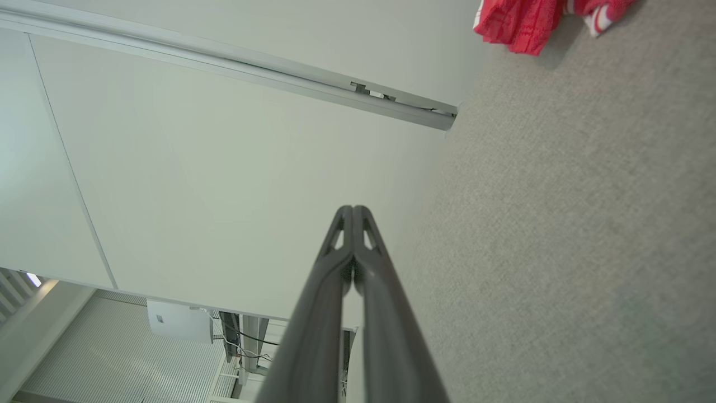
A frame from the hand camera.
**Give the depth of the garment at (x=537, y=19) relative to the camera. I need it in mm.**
174 mm.

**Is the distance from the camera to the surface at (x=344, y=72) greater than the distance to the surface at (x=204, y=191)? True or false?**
False.

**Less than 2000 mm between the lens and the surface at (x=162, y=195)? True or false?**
True.

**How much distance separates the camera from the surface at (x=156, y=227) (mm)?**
902 mm.

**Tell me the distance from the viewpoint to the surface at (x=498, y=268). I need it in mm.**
210 mm.

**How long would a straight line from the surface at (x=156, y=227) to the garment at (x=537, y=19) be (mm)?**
1095 mm.

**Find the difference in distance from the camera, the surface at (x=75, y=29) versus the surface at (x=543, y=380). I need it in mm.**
396 mm.

